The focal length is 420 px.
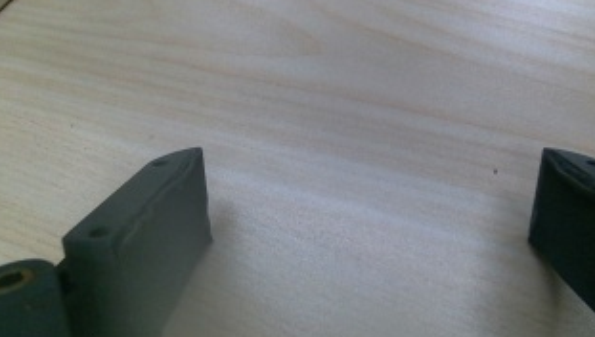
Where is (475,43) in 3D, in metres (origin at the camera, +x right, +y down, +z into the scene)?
(0.070, -0.049, 0.155)

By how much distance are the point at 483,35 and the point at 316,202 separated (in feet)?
0.311

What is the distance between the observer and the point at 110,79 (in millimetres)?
168

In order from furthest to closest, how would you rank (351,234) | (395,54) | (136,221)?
(395,54)
(351,234)
(136,221)

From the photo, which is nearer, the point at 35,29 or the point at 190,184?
the point at 190,184

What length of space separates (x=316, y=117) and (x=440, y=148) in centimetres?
4.5

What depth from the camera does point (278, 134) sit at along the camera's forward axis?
148mm

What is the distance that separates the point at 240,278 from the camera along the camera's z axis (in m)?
0.128

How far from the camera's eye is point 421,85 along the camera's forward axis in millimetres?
150

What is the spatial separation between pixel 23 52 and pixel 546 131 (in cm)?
20.6

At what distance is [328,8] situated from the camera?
0.171 meters

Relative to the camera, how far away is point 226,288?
127 mm

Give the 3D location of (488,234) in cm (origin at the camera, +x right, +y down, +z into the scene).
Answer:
(5.9, 2.0, 12.4)

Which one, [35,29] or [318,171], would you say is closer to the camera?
[318,171]

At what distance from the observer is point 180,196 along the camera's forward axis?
3.44 inches

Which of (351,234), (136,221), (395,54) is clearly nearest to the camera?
(136,221)

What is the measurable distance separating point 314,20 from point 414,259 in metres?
0.104

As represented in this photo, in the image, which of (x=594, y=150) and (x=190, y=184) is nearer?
(x=190, y=184)

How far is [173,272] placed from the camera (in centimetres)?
8.6

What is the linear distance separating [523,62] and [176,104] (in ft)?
0.433

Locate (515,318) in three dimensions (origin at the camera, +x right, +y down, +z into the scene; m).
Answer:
(0.061, 0.042, 0.114)

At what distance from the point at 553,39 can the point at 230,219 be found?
0.459 feet

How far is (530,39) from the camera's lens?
6.05 inches
